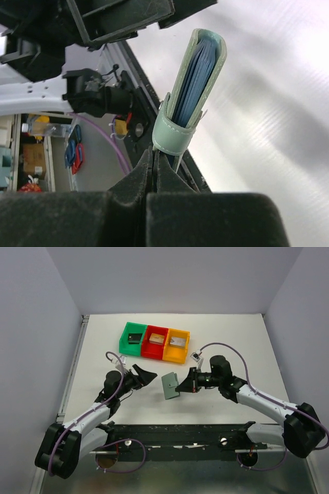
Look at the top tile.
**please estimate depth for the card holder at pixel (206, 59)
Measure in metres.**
Maybe 0.107 m.

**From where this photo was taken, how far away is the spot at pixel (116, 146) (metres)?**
That's 0.551 m.

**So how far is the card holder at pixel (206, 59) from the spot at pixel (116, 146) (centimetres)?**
Just about 47.5 cm.

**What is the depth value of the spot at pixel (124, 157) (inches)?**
Approximately 20.4 in.

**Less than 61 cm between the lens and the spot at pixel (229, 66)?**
Yes

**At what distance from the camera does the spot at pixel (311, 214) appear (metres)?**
Somewhere near 0.209 m.

